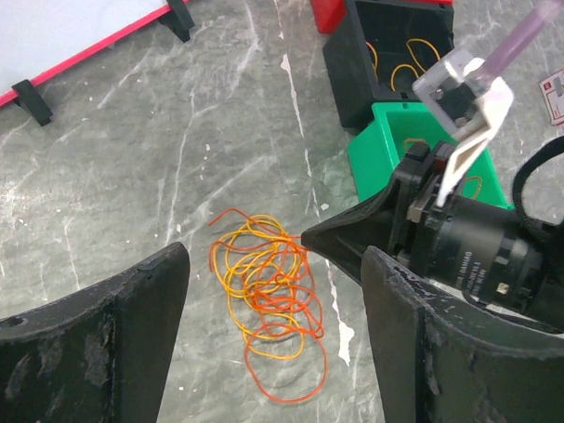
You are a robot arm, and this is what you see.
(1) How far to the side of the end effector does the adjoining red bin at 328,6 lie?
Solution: 4.4 centimeters right
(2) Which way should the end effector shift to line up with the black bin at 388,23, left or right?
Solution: right
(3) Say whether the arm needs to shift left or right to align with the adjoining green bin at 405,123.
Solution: right
